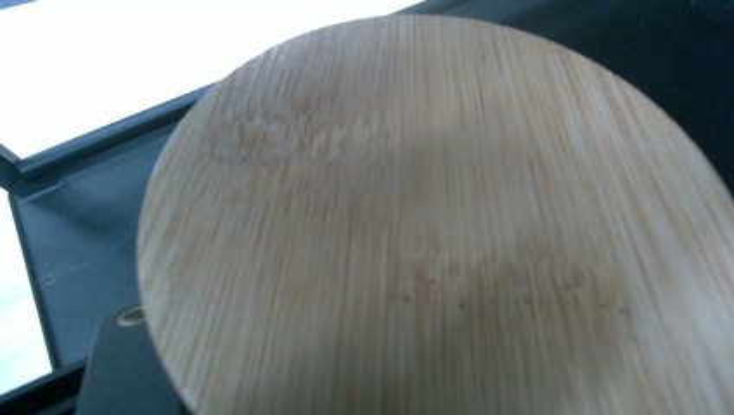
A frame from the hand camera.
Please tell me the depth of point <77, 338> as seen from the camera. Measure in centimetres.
12.0
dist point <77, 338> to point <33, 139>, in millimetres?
110
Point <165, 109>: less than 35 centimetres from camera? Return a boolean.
True
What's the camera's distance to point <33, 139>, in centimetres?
17.3
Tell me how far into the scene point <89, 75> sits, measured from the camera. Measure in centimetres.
19.7
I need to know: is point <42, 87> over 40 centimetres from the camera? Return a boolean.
False
